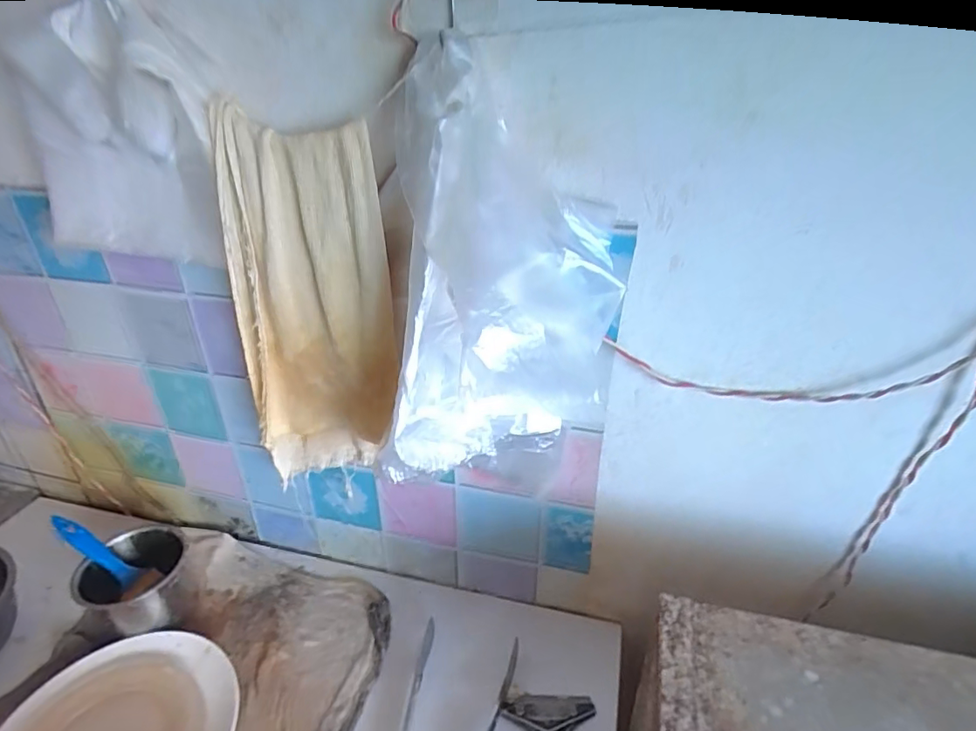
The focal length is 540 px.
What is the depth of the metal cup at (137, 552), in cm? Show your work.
Opposite edges: (69, 583), (178, 583)
Physical span ≈ 13.0 cm
Span in pixels = 178 - 69 = 109 px
Depth = focal length × physical span / span in pixels = 540 × 13.0 / 109 = 64.4 cm
